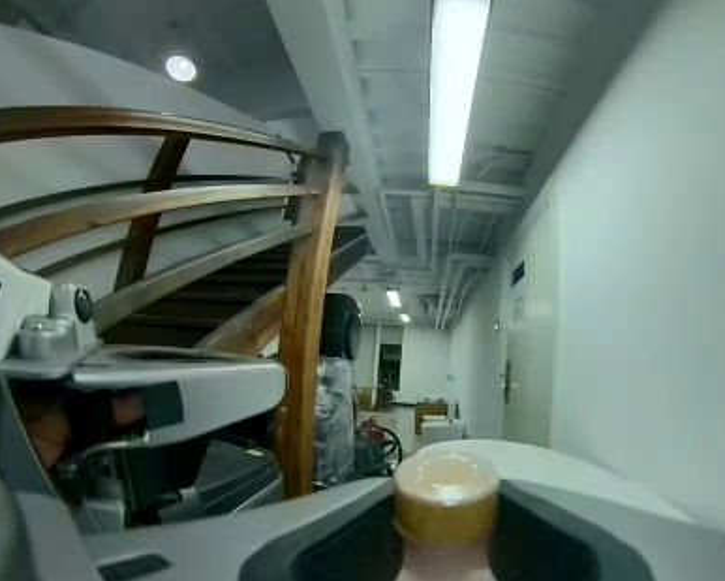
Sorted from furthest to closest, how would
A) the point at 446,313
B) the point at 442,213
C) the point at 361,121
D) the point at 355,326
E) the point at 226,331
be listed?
the point at 446,313 → the point at 355,326 → the point at 442,213 → the point at 361,121 → the point at 226,331

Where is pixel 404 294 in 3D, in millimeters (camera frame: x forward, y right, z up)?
(3427, 500, -39)

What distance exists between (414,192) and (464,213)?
0.559 metres

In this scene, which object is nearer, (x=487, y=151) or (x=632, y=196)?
(x=632, y=196)

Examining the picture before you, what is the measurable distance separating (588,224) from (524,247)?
0.683 m

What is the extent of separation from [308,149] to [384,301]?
8.906ft

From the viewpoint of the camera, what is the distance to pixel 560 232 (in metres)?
0.965

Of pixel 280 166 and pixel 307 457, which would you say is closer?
pixel 307 457

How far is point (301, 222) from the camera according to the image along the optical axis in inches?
46.59

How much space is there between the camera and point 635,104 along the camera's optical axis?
48.9cm

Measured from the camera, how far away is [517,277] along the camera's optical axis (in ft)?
5.054

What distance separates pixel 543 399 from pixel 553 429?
0.152 metres

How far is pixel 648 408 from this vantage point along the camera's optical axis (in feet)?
1.249

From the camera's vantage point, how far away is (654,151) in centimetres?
43.3

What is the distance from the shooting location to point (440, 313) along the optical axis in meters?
3.424

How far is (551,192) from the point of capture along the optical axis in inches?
42.27

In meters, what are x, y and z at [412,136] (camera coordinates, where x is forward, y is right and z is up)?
(1.466, 0.227, 0.833)

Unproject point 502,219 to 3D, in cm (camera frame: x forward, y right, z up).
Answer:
(195.7, 101.4, 57.3)

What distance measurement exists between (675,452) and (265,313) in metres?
1.212

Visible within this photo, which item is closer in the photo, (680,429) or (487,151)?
(680,429)

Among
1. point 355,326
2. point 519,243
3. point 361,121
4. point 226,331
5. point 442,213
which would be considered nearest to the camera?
point 226,331

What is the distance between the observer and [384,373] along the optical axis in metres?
4.081

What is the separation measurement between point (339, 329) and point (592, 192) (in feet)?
5.793
